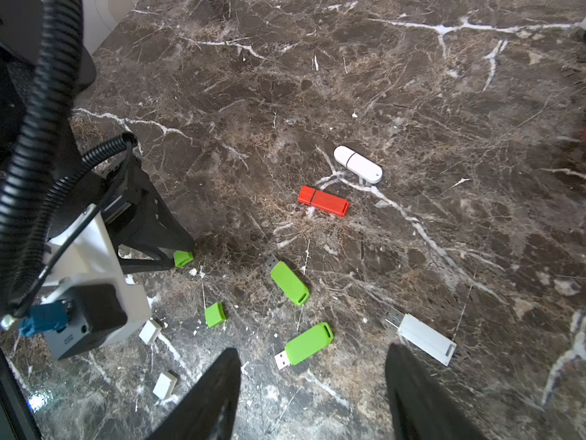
(1) Are the camera and pixel (197, 129) less than 200mm apart? Return a boolean.
Solution: False
(2) Compute the depth of pixel (23, 26) in camera coordinates. Use a full sentence.
Solution: The depth of pixel (23, 26) is 133mm.
(3) Which is farther away in this picture, pixel (88, 108) or pixel (534, 185)? Use a full sentence.
Solution: Checking pixel (88, 108) against pixel (534, 185), the farther from the camera turns out to be pixel (88, 108).
(4) Estimate the distance from the camera to pixel (310, 22). Use a full sentence.
Solution: Pixel (310, 22) lies at roughly 364mm from the camera.
(5) what depth is pixel (156, 381) at
Use a full sentence.
Solution: Measured from the camera, pixel (156, 381) is 266mm away.
(6) Looking at this photo, what's the depth of pixel (162, 155)? Use a full sentence.
Solution: Measured from the camera, pixel (162, 155) is 371mm away.
(7) Pixel (156, 381) is how far from pixel (23, 26)? Use a full sentence.
Solution: Measured point to point, pixel (23, 26) and pixel (156, 381) are 276mm apart.
